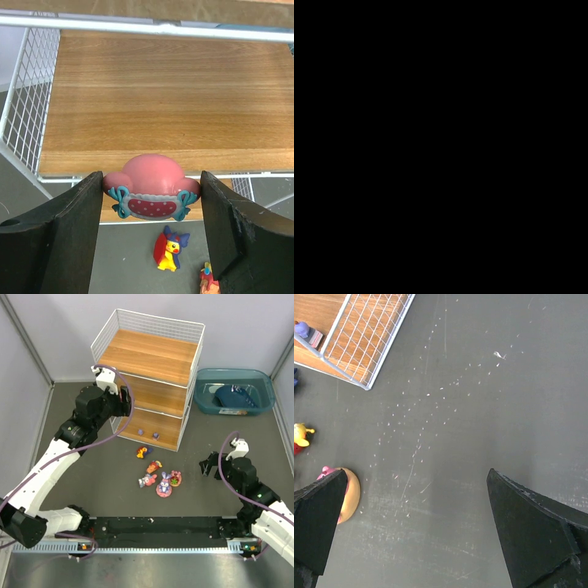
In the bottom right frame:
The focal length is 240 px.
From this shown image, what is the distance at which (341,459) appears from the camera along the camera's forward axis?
28.0 cm

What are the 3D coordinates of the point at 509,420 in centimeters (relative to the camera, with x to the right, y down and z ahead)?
(6.4, -1.9, 23.1)

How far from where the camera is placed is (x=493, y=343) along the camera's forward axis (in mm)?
250

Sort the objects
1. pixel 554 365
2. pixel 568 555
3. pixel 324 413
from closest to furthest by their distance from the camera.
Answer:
pixel 568 555
pixel 554 365
pixel 324 413

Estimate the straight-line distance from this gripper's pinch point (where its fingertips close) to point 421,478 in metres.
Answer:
0.099

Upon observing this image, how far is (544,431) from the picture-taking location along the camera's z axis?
220 mm

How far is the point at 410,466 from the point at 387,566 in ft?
0.341

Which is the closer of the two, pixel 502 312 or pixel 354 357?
pixel 502 312

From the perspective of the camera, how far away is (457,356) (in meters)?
0.260

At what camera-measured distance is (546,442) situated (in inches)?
8.56

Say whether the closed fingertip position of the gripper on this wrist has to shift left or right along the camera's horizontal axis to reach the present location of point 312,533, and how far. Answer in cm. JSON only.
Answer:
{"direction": "left", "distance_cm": 4.1}

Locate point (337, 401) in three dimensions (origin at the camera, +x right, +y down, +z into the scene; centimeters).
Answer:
(-13.3, -5.1, 29.8)

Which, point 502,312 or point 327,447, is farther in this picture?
point 327,447

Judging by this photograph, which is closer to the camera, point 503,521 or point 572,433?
point 503,521

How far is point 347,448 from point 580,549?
26.2cm

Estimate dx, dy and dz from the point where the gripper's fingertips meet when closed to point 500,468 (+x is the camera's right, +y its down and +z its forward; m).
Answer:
(0.069, 0.004, 0.077)

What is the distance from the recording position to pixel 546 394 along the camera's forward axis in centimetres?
22.5

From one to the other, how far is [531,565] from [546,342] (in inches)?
8.22

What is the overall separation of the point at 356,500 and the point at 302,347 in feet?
0.749

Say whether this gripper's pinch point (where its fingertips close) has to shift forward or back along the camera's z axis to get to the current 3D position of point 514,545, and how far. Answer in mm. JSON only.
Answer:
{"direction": "back", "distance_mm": 37}

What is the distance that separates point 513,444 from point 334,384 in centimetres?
23.4

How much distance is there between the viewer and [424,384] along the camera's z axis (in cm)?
26.5

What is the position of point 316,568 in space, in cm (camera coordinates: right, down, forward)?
(-5.7, 5.8, 10.4)

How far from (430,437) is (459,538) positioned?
0.102m

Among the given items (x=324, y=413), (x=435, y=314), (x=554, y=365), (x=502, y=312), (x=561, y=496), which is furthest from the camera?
(x=324, y=413)

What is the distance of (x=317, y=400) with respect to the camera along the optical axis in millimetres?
309

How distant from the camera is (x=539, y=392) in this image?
227mm
